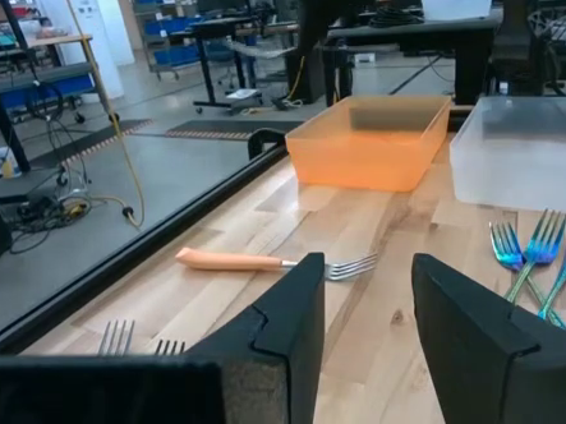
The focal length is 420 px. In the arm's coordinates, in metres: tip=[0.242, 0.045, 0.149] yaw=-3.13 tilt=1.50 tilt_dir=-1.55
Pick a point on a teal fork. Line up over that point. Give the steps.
Teal fork: pixel (502, 234)
Going straight down, the gripper lands: below the image
Offset right in the image ≈ 0.148 m
Offset up in the image ≈ 0.272 m
Image right, in the arm's axes = (cos(yaw), sin(yaw)) = (cos(-3.13), sin(-3.13)) = (-1.000, -0.012)
Image up, in the arm's axes = (-sin(yaw), cos(yaw)) = (0.012, -1.000)
Move = offset right × image right + offset up × image up = 0.148 × (-1.000, -0.012) + 0.272 × (0.012, -1.000) = (-0.145, -0.274) m
Target = tip + move = (0.242, 0.045) + (-0.145, -0.274) = (0.097, -0.229) m
Distance to move = √((-0.145)² + (-0.274)²) = 0.310 m
Lined up before moving (within 0.02 m)? 0.310 ≥ 0.02, so no
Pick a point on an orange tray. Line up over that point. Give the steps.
Orange tray: pixel (367, 147)
Going straight down, the gripper lands: below the image
Offset right in the image ≈ 0.025 m
Offset up in the image ≈ 0.401 m
Image right, in the arm's axes = (cos(yaw), sin(yaw)) = (cos(-3.13), sin(-3.13)) = (-1.000, -0.012)
Image up, in the arm's axes = (-sin(yaw), cos(yaw)) = (0.012, -1.000)
Move = offset right × image right + offset up × image up = 0.025 × (-1.000, -0.012) + 0.401 × (0.012, -1.000) = (-0.020, -0.401) m
Target = tip + move = (0.242, 0.045) + (-0.020, -0.401) = (0.222, -0.356) m
Distance to move = √((-0.020)² + (-0.401)²) = 0.401 m
Lined up before moving (within 0.02 m)? 0.401 ≥ 0.02, so no
